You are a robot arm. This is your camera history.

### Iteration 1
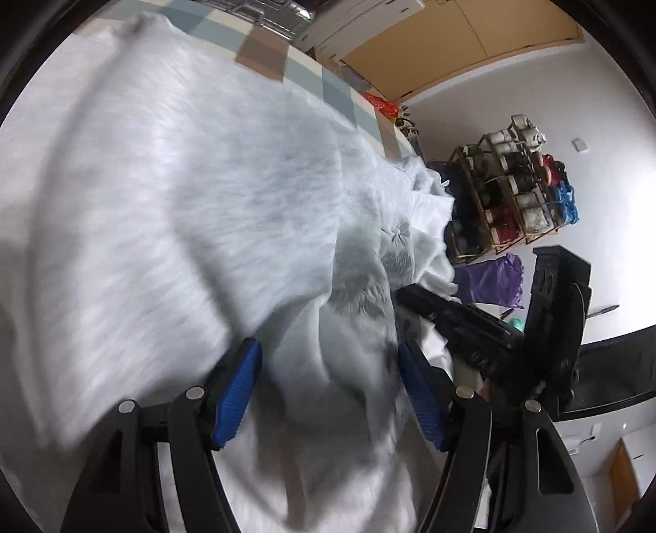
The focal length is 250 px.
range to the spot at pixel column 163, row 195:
10 centimetres.
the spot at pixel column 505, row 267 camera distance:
111 centimetres.
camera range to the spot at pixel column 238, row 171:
13 centimetres.

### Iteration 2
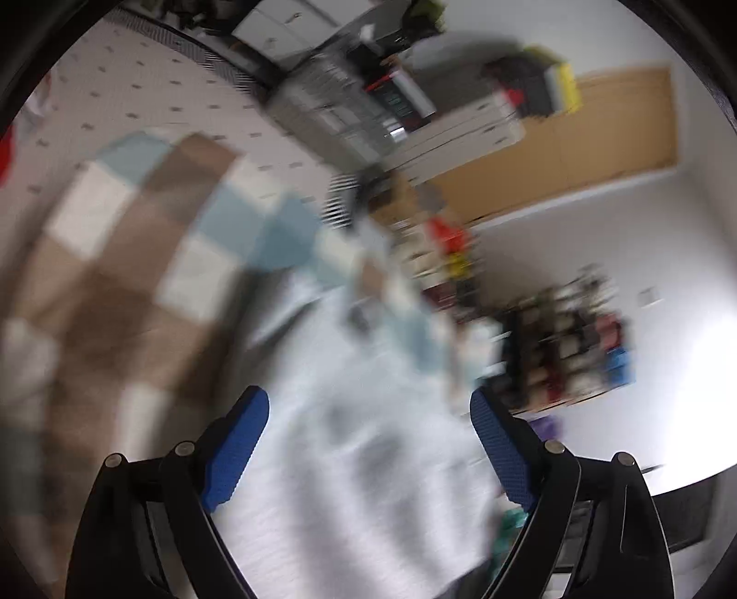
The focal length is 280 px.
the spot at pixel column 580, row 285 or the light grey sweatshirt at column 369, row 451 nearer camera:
The light grey sweatshirt at column 369, row 451.
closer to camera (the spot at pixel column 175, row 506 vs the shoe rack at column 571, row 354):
The spot at pixel column 175, row 506.
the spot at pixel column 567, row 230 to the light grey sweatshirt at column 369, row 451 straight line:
201 centimetres.

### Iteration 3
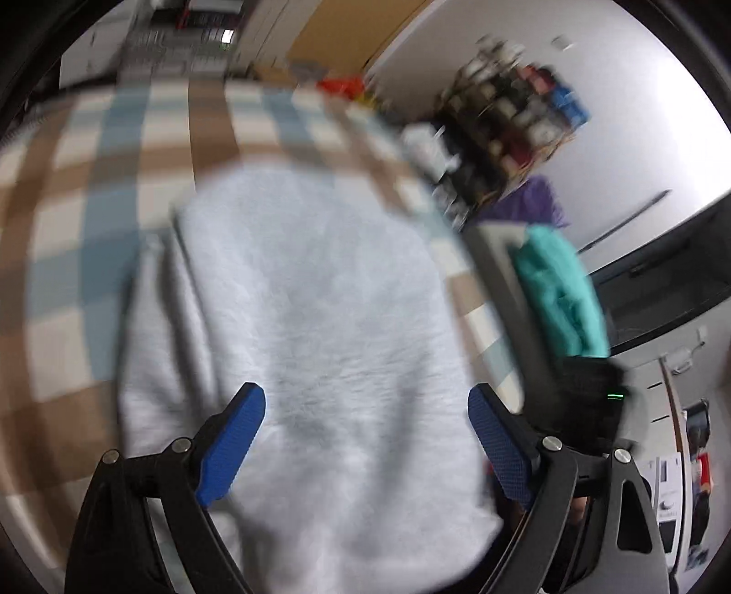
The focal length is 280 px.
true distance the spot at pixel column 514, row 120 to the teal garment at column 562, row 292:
106 centimetres.
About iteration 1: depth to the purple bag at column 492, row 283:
112 centimetres.
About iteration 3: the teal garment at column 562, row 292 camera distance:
41 centimetres.
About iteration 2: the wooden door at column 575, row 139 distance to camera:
119 centimetres.
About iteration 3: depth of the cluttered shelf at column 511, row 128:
97 centimetres.
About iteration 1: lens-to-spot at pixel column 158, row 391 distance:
9 centimetres.
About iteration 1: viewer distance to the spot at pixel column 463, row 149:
121 centimetres.
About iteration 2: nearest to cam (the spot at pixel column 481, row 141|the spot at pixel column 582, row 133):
The spot at pixel column 481, row 141.
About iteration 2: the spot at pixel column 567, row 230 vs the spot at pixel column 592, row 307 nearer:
The spot at pixel column 592, row 307.
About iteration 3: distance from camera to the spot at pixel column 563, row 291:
41 centimetres.
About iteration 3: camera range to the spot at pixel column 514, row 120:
95 centimetres.
